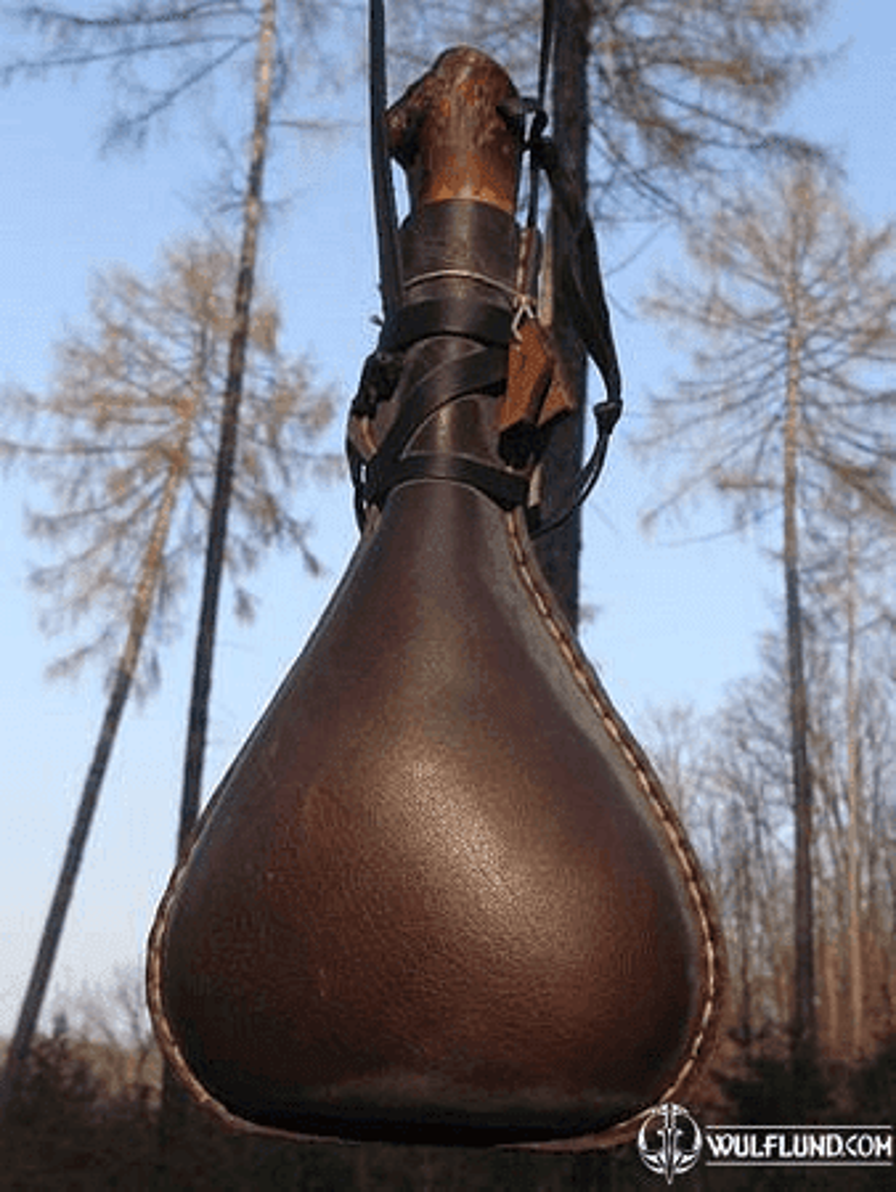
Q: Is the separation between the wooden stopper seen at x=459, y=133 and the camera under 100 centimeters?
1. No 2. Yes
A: 2
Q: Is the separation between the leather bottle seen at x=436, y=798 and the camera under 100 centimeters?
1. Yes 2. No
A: 1
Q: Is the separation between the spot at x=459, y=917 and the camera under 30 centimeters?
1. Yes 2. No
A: 2
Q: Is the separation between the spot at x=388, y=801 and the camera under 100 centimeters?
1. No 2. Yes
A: 2
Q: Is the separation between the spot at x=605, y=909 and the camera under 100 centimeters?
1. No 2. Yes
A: 2
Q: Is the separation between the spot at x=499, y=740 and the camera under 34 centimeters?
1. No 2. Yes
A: 1
